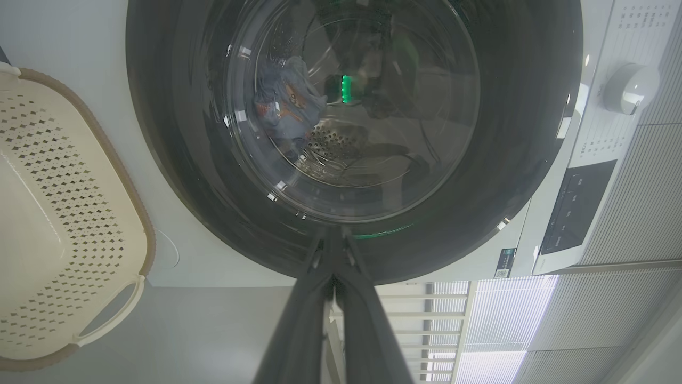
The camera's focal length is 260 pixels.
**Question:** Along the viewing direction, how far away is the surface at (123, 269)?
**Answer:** It's 38.0cm away.

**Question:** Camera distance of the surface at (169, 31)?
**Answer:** 24.9cm or so.

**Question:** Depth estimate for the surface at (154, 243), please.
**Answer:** 40.1cm from the camera.

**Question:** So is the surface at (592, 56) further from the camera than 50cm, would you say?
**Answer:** No

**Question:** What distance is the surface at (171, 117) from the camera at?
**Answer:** The depth is 28.9cm.

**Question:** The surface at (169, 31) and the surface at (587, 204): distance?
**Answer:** About 57.1cm, straight-line.

